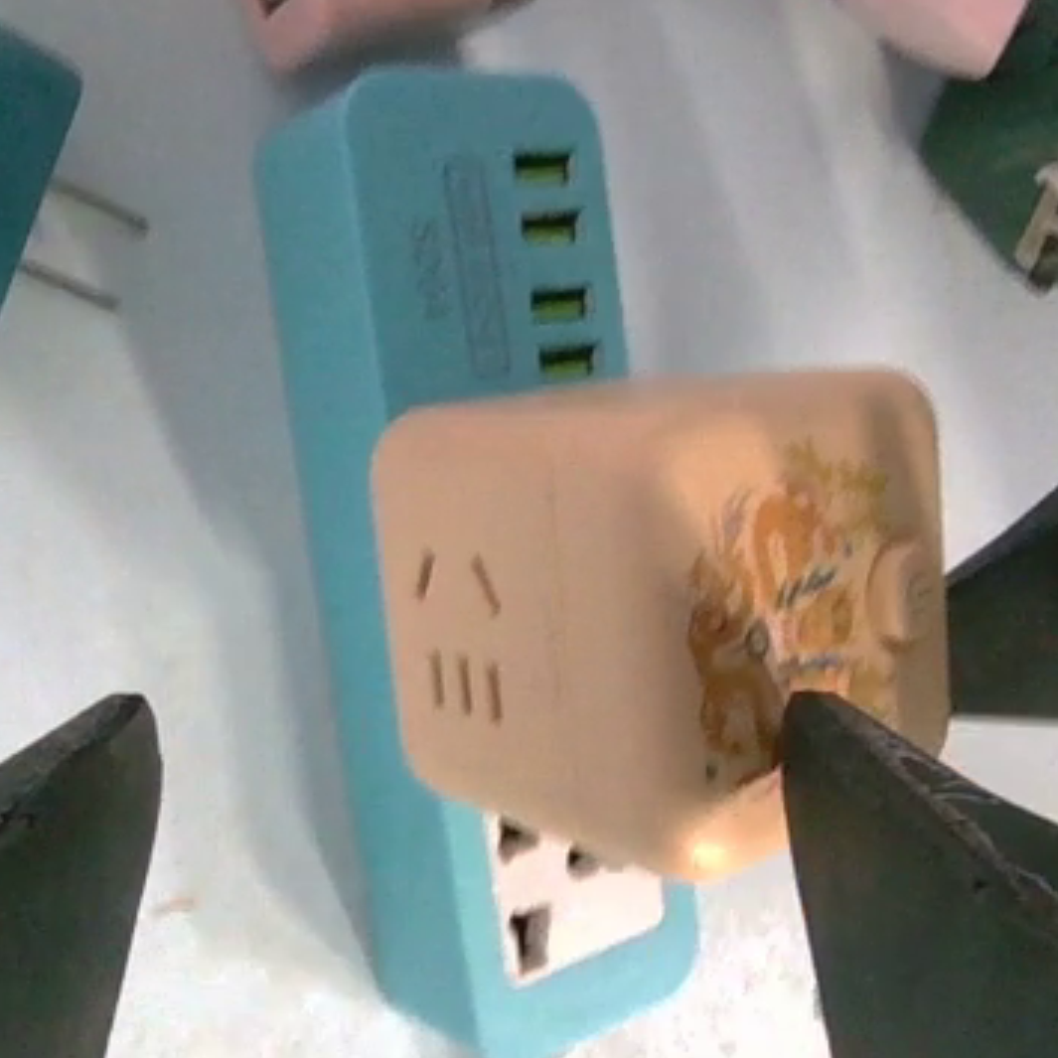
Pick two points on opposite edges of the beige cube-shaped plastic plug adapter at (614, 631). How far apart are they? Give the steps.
True size ≈ 7.5 cm
Opposite edges: (389, 642), (943, 615)
Size in the image = sqrt((943 - 389)^2 + (642 - 615)^2) = 555 px
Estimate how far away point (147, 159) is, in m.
0.201
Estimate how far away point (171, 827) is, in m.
0.206
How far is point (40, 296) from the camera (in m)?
0.192
